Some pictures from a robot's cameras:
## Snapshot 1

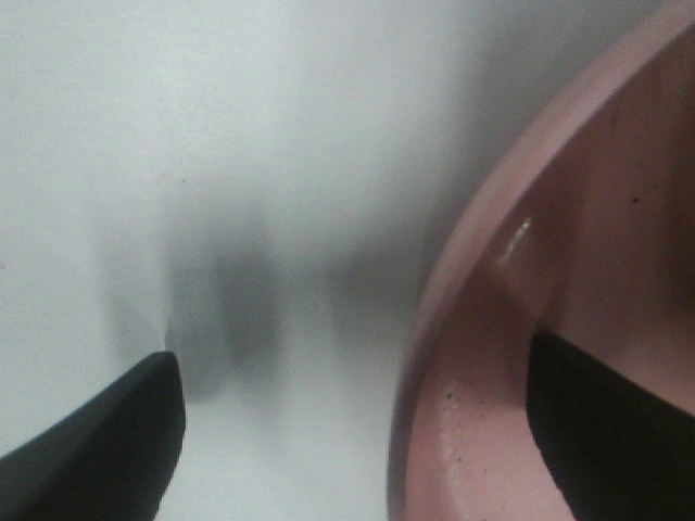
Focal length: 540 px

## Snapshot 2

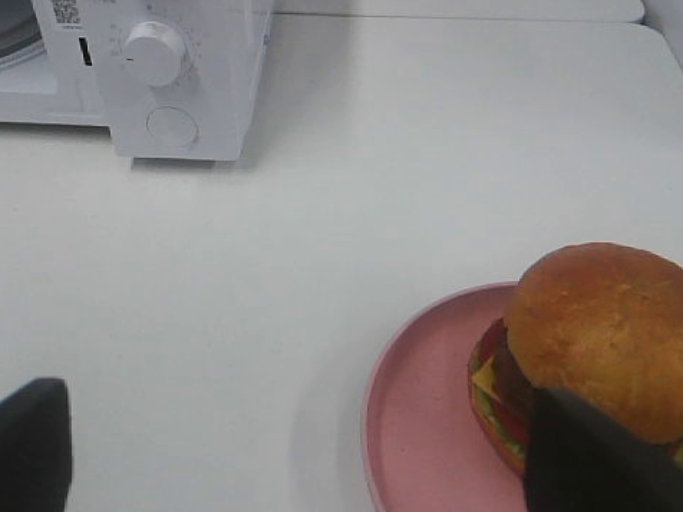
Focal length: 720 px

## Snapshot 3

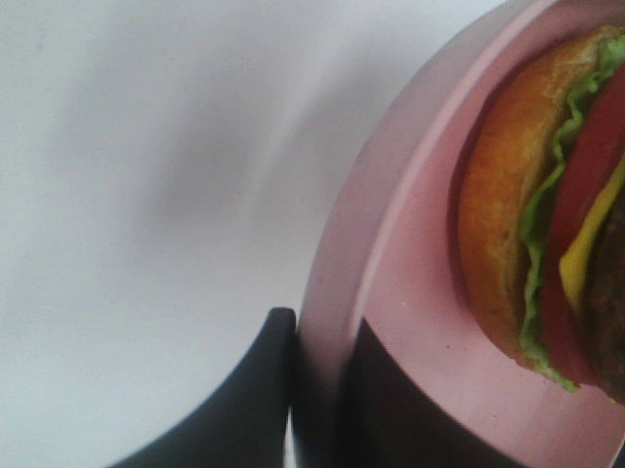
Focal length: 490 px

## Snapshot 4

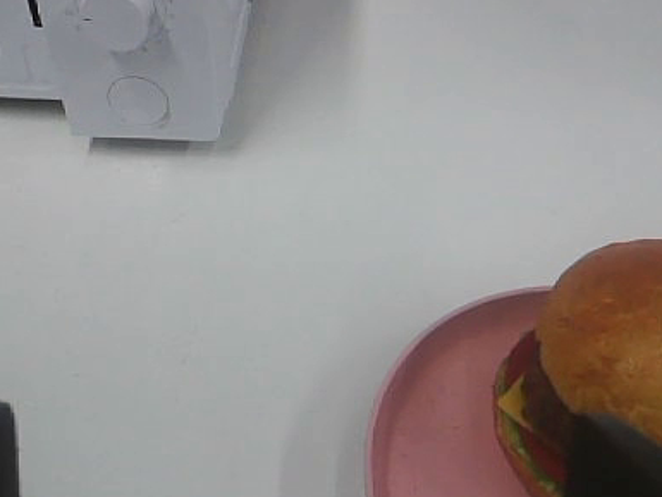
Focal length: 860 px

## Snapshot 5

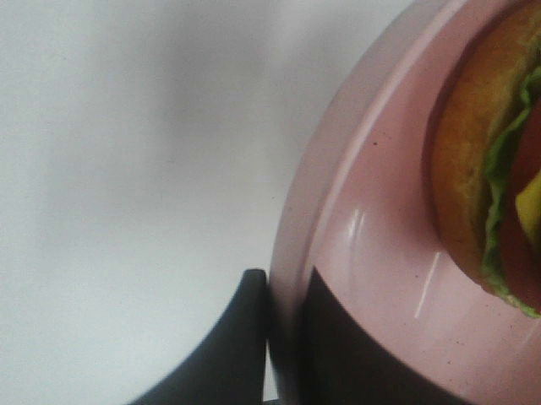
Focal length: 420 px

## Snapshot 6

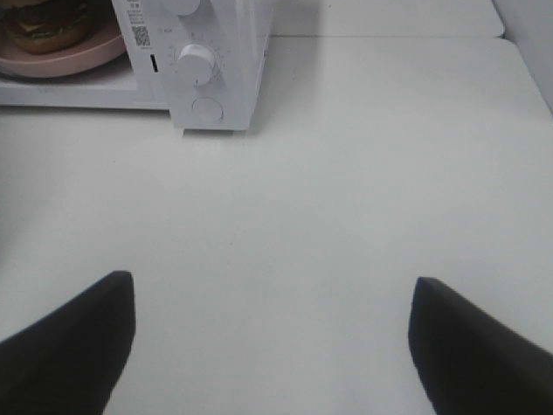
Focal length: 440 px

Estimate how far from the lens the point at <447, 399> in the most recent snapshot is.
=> 101 mm
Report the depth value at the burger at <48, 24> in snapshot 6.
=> 534 mm
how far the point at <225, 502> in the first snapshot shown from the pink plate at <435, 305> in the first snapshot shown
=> 78 mm
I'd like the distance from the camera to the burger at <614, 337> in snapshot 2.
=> 269 mm
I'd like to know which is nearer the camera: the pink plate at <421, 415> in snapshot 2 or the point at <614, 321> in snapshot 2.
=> the point at <614, 321> in snapshot 2
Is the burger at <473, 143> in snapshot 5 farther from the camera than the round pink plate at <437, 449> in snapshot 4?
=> no
